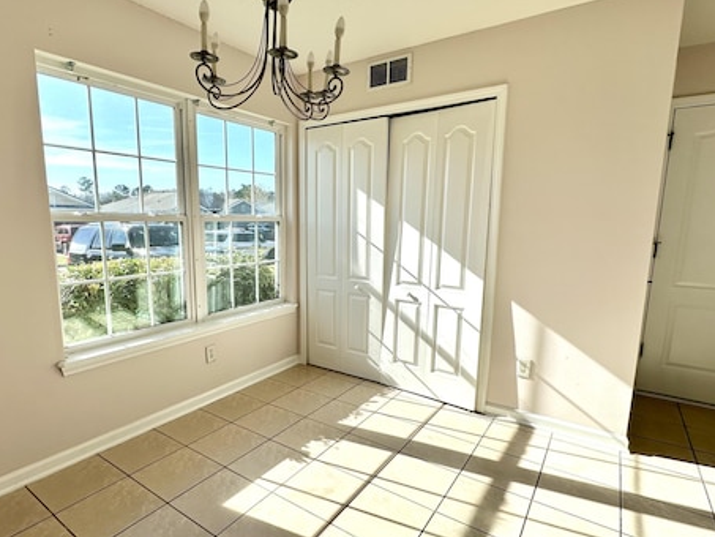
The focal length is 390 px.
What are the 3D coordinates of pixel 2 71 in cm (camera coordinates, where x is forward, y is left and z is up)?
(171, 163, 89)

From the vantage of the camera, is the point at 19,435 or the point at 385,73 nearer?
the point at 19,435

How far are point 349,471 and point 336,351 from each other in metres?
1.41

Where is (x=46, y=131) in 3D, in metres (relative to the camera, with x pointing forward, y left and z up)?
(1.94, 1.61, 0.70)

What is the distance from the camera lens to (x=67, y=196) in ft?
6.65

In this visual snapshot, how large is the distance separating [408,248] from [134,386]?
208 cm

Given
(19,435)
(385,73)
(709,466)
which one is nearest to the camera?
(19,435)

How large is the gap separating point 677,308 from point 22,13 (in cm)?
443

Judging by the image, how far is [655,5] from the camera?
7.29 ft

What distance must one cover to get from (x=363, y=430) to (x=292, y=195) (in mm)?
2008

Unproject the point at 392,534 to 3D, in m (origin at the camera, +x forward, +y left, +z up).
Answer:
(1.68, -0.14, -1.16)

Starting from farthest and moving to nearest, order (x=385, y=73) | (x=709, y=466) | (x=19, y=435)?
(x=385, y=73)
(x=709, y=466)
(x=19, y=435)

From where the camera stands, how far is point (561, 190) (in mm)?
2507

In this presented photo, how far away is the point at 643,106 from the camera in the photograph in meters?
2.28

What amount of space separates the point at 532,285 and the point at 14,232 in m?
2.89

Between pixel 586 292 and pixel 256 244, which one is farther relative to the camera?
pixel 256 244

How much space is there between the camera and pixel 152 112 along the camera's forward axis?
2.43 m

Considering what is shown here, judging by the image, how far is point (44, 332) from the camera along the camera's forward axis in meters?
1.90

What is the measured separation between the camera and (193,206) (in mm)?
2635

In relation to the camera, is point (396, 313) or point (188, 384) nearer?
point (188, 384)

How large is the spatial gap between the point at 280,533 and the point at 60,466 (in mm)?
1311

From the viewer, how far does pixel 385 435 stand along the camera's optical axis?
249 centimetres

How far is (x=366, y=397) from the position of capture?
9.90 feet
